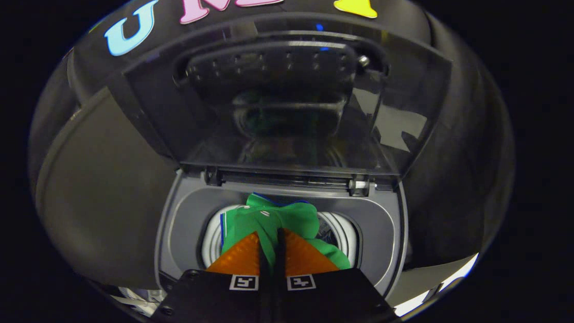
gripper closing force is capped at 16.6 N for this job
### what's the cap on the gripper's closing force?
16.6 N

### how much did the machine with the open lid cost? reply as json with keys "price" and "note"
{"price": null, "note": "can't tell the price from the photo"}

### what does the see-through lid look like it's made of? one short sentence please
it looks like dark tinted plastic.

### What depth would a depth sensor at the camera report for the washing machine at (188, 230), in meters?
Somewhere near 0.255m.

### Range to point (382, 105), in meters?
Somewhere near 0.149m.

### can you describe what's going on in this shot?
a gripper with two orange fingers is reaching toward an opening in a dark machine whose tinted lid is up. some green fabric is bunched between the fingers, and there are colorful letters near the top of the view. the wide lens makes everything look rounded.

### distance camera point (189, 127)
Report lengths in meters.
Around 0.197m.

